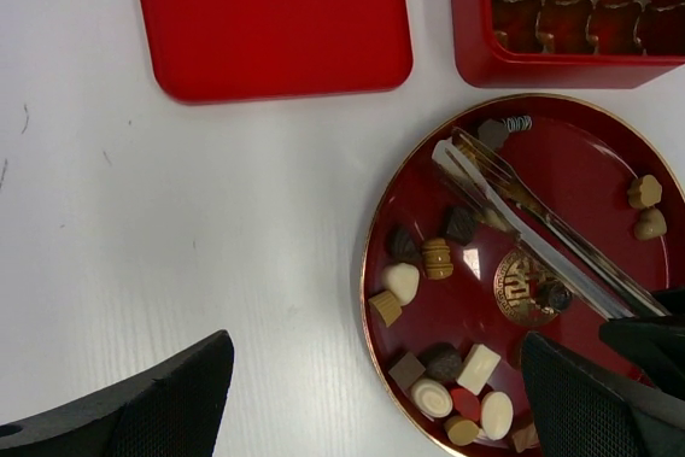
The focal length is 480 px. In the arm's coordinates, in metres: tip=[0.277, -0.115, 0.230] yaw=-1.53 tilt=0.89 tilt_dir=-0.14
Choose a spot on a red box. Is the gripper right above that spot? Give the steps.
Red box: at (486, 64)
Going straight down, the gripper lands at: (316, 309)
Error right in the picture ≈ 0.119 m
Error up in the picture ≈ 0.180 m
Picture right, in the arm's axes = (cos(yaw), sin(yaw)) = (cos(-1.53), sin(-1.53)) = (0.041, -0.999)
Picture up, in the arm's axes = (-sin(yaw), cos(yaw)) = (0.999, 0.041)
Move = error right × picture right + error up × picture up = 0.119 × (0.041, -0.999) + 0.180 × (0.999, 0.041) = (0.185, -0.112) m
Target = tip + move = (0.277, -0.115) + (0.185, -0.112) = (0.462, -0.227) m
Length of the move = √(0.185² + (-0.112)²) = 0.216 m
Lined up (within 0.02 m)? 0.216 ≥ 0.02, so no
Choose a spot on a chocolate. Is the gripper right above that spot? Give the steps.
Chocolate: at (443, 362)
Going straight down, the gripper lands at: (316, 309)
Error right in the picture ≈ 0.094 m
Error up in the picture ≈ -0.041 m
Picture right, in the arm's axes = (cos(yaw), sin(yaw)) = (cos(-1.53), sin(-1.53)) = (0.041, -0.999)
Picture up, in the arm's axes = (-sin(yaw), cos(yaw)) = (0.999, 0.041)
Move = error right × picture right + error up × picture up = 0.094 × (0.041, -0.999) + (-0.041) × (0.999, 0.041) = (-0.037, -0.096) m
Target = tip + move = (0.277, -0.115) + (-0.037, -0.096) = (0.240, -0.211) m
Length of the move = √((-0.037)² + (-0.096)²) = 0.103 m
Lined up (within 0.02 m)? 0.103 ≥ 0.02, so no
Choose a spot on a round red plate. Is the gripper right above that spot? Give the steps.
Round red plate: at (580, 158)
Going straight down, the gripper lands at: (316, 309)
Error right in the picture ≈ 0.221 m
Error up in the picture ≈ 0.126 m
Picture right, in the arm's axes = (cos(yaw), sin(yaw)) = (cos(-1.53), sin(-1.53)) = (0.041, -0.999)
Picture up, in the arm's axes = (-sin(yaw), cos(yaw)) = (0.999, 0.041)
Move = error right × picture right + error up × picture up = 0.221 × (0.041, -0.999) + 0.126 × (0.999, 0.041) = (0.135, -0.216) m
Target = tip + move = (0.277, -0.115) + (0.135, -0.216) = (0.412, -0.331) m
Length of the move = √(0.135² + (-0.216)²) = 0.255 m
Lined up (within 0.02 m)? 0.255 ≥ 0.02, so no
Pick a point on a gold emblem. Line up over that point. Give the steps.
Gold emblem: at (521, 275)
Going straight down, the gripper lands at: (316, 309)
Error right in the picture ≈ 0.168 m
Error up in the picture ≈ 0.026 m
Picture right, in the arm's axes = (cos(yaw), sin(yaw)) = (cos(-1.53), sin(-1.53)) = (0.041, -0.999)
Picture up, in the arm's axes = (-sin(yaw), cos(yaw)) = (0.999, 0.041)
Move = error right × picture right + error up × picture up = 0.168 × (0.041, -0.999) + 0.026 × (0.999, 0.041) = (0.033, -0.167) m
Target = tip + move = (0.277, -0.115) + (0.033, -0.167) = (0.310, -0.282) m
Length of the move = √(0.033² + (-0.167)²) = 0.170 m
Lined up before the move (within 0.02 m)? 0.170 ≥ 0.02, so no
